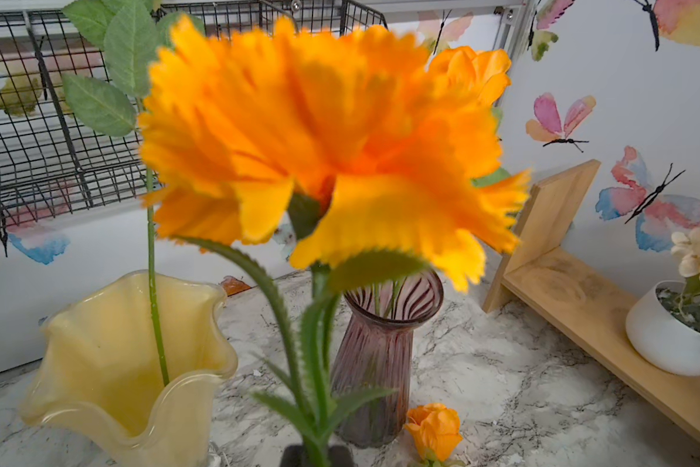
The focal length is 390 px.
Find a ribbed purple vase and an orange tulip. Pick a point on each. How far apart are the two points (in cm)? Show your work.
Ribbed purple vase: pixel (374, 352), depth ≈ 37.8 cm
Orange tulip: pixel (433, 420), depth ≈ 44.2 cm
Gap in the image plane ≈ 11.6 cm
Depth gap = 44.2 - 37.8 = 6.4 cm
Distance = √(gap in the image plane² + depth gap²) = √(11.6² + 6.4²) = 13.2 cm
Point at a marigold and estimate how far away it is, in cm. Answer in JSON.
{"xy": [320, 115], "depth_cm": 6.5}
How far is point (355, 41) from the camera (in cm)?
6.8
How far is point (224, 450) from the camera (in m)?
0.457
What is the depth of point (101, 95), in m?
0.280
